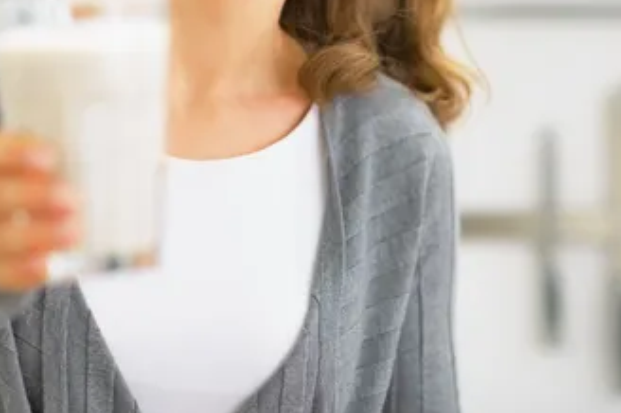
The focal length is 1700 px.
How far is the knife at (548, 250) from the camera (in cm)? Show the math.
Edges: (544, 128), (552, 346)
Physical size across the view ≈ 29.3 cm
Size in the image = √((552 - 544)² + (346 - 128)²) = 218 px
Depth = focal length · physical size / size in the image = 1700 · 29.3 / 218 = 228.5 cm
